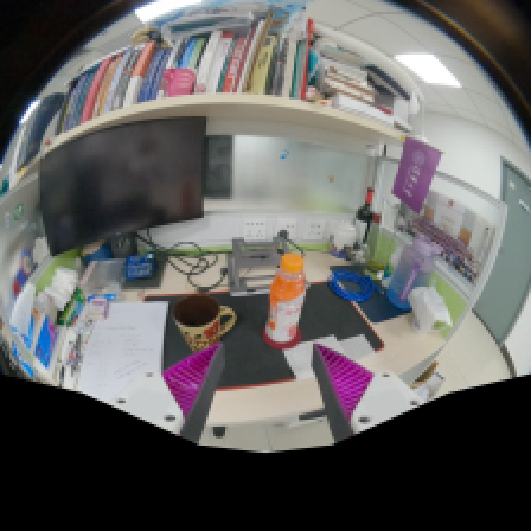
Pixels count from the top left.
[request] Determine the physical width of the orange drink bottle at (288, 288). [cm] Format: JSON
[reply] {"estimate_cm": 5.4}
[request] Pick the nearer of the dark monitor at (122, 178) and the orange drink bottle at (288, 288). Format: JSON
[reply] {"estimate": "orange drink bottle"}
[request] Can you see whether the brown patterned mug at (197, 318) or the orange cap at (290, 261) is farther from the camera? Format: JSON
[reply] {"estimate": "brown patterned mug"}
